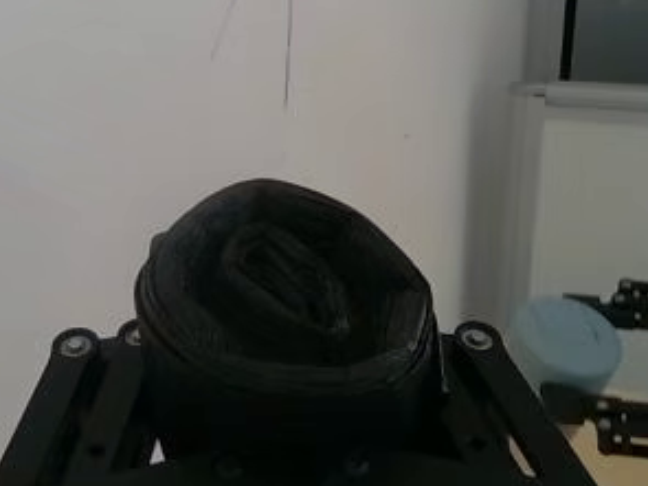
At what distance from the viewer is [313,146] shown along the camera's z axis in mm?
520

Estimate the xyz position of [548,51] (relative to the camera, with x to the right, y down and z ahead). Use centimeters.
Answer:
(33.5, -28.9, 131.9)

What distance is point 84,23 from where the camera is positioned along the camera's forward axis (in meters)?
0.293

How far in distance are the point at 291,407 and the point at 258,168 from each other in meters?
0.333

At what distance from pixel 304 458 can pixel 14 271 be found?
0.600ft

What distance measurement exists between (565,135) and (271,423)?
2.804ft

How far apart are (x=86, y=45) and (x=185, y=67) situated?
73 millimetres

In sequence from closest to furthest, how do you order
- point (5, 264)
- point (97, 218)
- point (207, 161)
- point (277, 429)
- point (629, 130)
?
1. point (277, 429)
2. point (5, 264)
3. point (97, 218)
4. point (207, 161)
5. point (629, 130)

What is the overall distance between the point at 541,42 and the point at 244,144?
98.9 centimetres

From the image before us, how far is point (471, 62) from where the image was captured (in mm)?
948

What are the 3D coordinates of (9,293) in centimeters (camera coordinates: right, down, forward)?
(-10.3, 1.7, 27.6)

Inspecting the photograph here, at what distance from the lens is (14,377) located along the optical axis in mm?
284

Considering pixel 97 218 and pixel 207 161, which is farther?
pixel 207 161

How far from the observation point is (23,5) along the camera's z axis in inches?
10.26

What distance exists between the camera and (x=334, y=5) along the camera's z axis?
0.524 metres

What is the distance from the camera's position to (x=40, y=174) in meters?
0.283

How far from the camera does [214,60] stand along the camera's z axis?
388mm

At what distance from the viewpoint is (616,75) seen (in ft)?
4.373

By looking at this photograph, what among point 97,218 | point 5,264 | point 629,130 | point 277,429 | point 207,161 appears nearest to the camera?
point 277,429

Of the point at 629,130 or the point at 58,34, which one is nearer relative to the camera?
the point at 58,34

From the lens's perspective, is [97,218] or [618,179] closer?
[97,218]

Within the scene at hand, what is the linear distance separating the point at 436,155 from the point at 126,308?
0.544 meters

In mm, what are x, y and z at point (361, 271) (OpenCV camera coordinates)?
(6, 5, 150)
